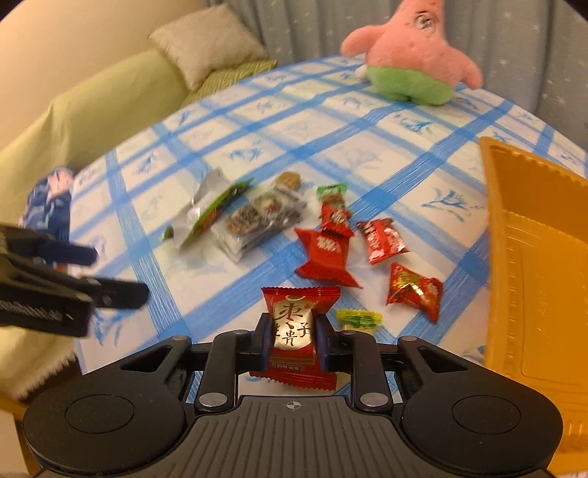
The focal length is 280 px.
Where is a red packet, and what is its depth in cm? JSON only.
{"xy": [294, 364], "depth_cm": 12.7}
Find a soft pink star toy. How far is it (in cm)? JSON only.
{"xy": [411, 60], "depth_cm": 31.3}
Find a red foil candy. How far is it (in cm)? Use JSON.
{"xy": [413, 289], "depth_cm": 18.0}
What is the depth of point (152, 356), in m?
0.076
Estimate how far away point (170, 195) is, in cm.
31.1
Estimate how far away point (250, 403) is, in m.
0.056
